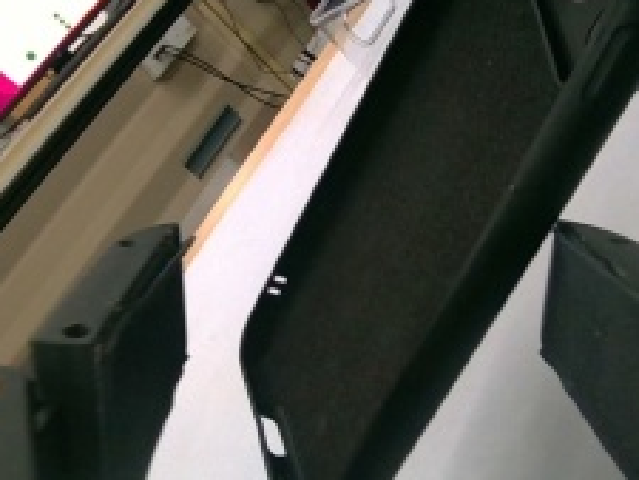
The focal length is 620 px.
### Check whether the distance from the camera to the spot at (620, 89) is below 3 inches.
no

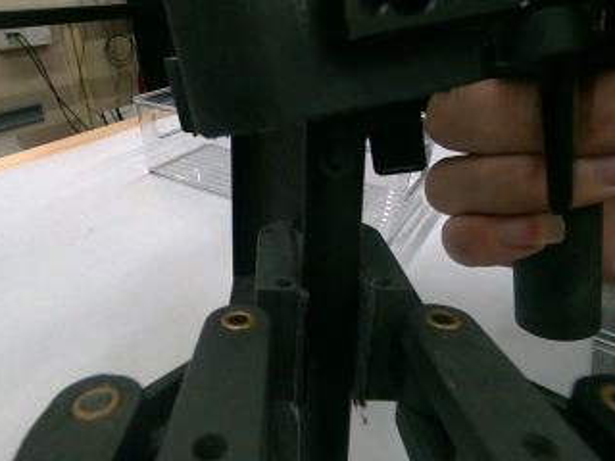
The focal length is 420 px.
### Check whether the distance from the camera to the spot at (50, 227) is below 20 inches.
yes

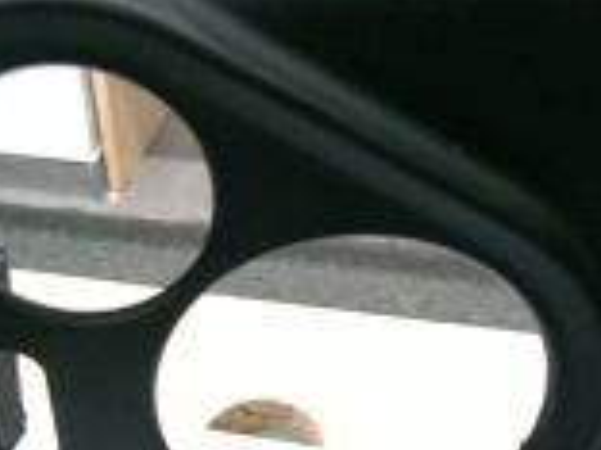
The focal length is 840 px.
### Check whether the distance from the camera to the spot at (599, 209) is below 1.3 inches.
no

